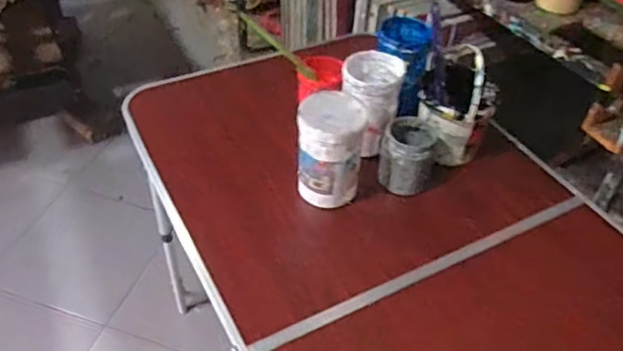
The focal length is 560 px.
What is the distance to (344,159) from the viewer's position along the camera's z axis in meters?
0.774

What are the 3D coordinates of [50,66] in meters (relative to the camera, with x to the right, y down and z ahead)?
(-0.897, -0.374, 1.923)

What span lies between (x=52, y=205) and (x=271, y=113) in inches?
38.12

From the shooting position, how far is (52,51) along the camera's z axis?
6.175ft

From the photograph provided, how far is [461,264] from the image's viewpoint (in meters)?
0.765

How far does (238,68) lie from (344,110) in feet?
1.374

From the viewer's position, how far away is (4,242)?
5.272 ft

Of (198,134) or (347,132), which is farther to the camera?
(198,134)

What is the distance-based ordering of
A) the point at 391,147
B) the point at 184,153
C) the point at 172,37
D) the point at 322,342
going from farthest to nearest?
the point at 172,37 > the point at 184,153 > the point at 391,147 > the point at 322,342

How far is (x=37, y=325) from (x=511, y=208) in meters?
1.252

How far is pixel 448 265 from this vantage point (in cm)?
76.5

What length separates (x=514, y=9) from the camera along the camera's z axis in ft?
3.915

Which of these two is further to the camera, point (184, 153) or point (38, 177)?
point (38, 177)

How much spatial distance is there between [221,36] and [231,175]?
1449mm

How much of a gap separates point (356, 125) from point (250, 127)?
0.309 meters

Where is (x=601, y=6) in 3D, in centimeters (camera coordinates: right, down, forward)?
(58.3, -34.0, 112.6)

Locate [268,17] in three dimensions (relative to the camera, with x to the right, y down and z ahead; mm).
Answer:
(-177, -645, 2282)

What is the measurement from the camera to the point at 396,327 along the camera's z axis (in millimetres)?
716

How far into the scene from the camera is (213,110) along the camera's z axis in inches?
40.09

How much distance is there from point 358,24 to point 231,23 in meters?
0.722

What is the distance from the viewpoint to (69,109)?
2.084 meters

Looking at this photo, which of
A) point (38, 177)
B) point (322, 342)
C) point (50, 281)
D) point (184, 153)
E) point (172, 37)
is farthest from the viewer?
point (172, 37)

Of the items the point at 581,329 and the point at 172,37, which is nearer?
the point at 581,329
